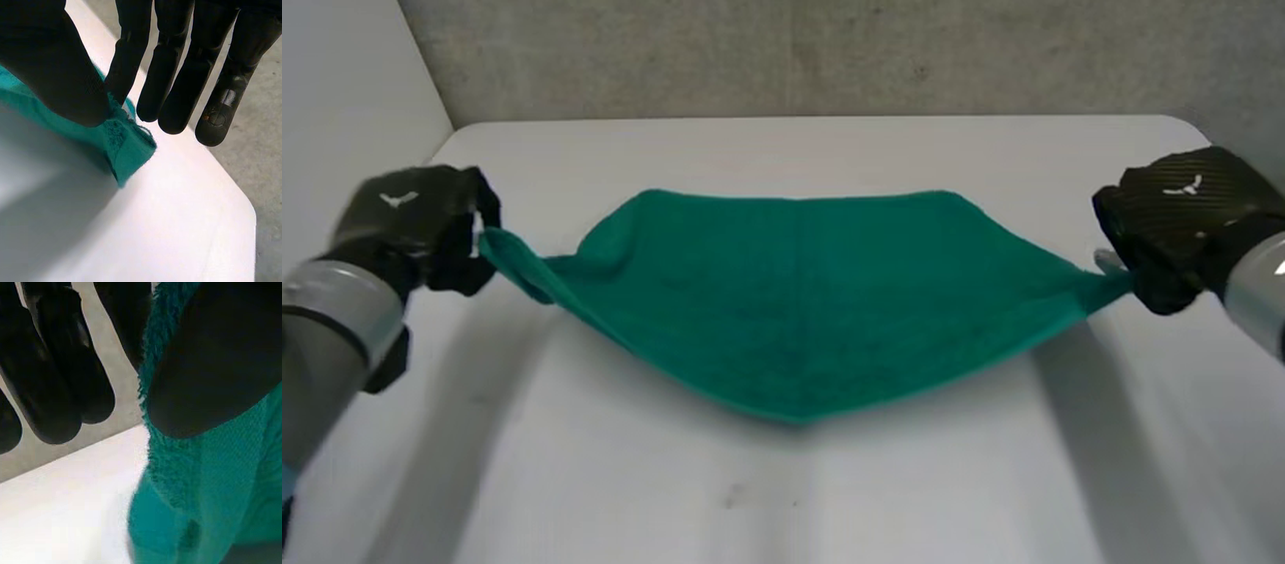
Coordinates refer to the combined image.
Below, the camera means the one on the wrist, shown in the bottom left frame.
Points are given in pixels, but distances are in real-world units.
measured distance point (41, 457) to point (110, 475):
18 cm.
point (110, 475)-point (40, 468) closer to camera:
Point (110, 475).
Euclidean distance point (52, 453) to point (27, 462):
4 cm.
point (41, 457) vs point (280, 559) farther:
Point (41, 457).
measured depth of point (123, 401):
70 cm.
